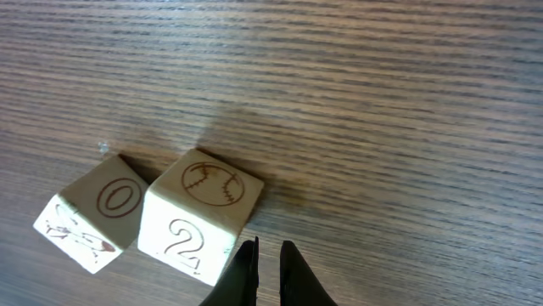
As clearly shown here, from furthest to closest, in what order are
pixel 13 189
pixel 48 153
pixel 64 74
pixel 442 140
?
pixel 13 189, pixel 48 153, pixel 64 74, pixel 442 140

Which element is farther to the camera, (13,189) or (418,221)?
(13,189)

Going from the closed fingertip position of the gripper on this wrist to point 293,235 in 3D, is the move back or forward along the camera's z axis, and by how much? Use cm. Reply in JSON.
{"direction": "forward", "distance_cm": 1.8}

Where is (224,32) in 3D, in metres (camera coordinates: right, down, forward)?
(-0.013, -0.036, 0.082)

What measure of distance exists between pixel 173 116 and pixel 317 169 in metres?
0.055

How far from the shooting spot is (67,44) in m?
0.097

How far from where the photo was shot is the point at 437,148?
0.082 meters

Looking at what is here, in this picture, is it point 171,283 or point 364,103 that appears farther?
point 171,283

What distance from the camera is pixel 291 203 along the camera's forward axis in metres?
0.105

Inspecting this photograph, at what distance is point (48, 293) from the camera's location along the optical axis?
203 mm

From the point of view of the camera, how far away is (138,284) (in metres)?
0.163

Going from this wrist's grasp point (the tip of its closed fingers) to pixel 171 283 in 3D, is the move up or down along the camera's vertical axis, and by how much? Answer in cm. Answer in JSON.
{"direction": "down", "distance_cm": 3.9}

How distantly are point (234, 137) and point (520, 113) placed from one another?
83 mm

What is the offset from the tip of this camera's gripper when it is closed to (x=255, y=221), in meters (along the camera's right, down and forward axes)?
(-0.005, -0.006, 0.020)

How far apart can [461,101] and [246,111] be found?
0.062m

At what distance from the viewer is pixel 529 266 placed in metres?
0.093

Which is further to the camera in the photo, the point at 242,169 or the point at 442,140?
the point at 242,169

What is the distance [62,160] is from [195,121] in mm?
77

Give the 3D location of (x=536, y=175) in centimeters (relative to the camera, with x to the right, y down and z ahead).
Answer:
(7.7, 0.7, 7.8)

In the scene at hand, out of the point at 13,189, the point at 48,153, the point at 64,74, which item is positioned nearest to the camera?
the point at 64,74

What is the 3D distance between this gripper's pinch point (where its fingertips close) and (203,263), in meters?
0.022

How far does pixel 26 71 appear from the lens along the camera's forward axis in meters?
0.108

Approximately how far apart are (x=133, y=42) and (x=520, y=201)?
0.132 metres

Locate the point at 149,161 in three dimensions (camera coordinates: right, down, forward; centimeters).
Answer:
(-4.9, 0.4, 11.4)

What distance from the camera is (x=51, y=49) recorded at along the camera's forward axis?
10.0 centimetres

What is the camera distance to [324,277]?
120 mm
